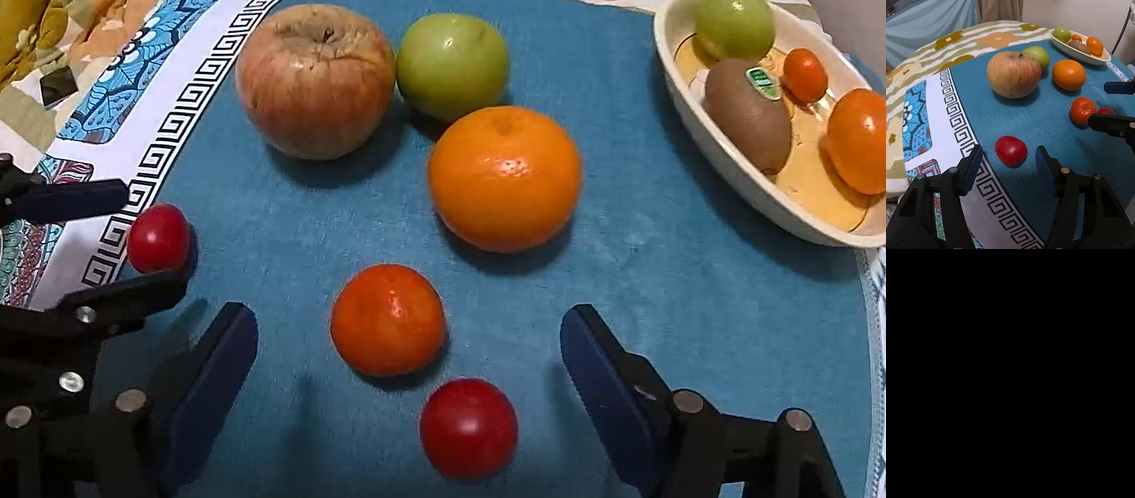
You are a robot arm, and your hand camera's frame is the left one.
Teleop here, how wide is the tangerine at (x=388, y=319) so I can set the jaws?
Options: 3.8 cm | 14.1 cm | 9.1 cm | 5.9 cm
3.8 cm
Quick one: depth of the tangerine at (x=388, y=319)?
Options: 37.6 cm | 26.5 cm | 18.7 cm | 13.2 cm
13.2 cm
